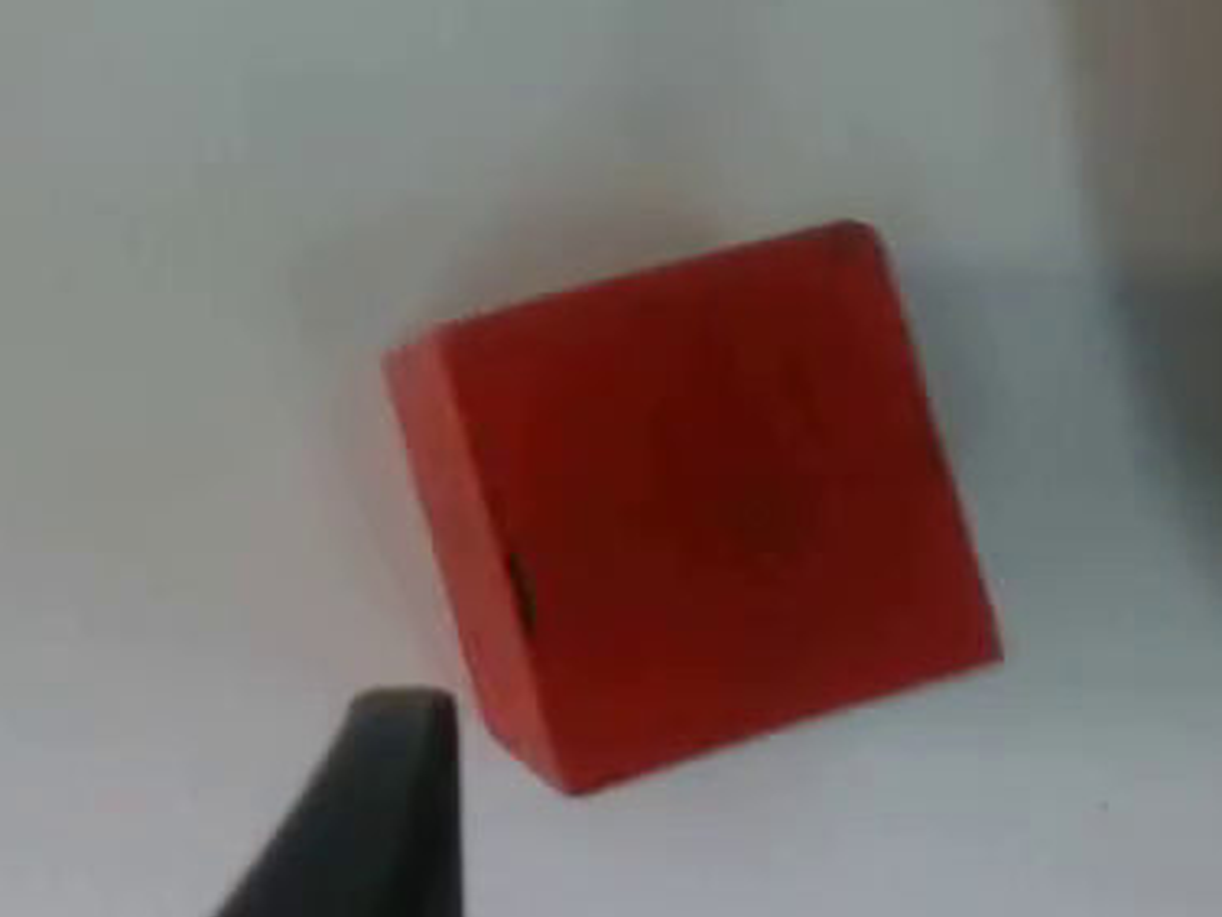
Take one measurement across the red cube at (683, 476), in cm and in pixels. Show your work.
Physical size ≈ 4.8 cm
Endpoints: (626, 275), (756, 732)
Size in pixels = √((756 − 626)² + (732 − 275)²) = 475 px
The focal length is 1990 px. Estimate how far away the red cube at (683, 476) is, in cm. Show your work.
Depth = focal length × physical size / size in pixels = 1990 × 4.8 / 475 = 20.1 cm
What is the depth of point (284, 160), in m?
0.249
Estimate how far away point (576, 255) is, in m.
0.254
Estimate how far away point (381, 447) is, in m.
0.246
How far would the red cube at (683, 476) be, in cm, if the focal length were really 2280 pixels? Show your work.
Depth = focal length × physical size / size in pixels = 2280 × 4.8 / 475 = 23.0 cm
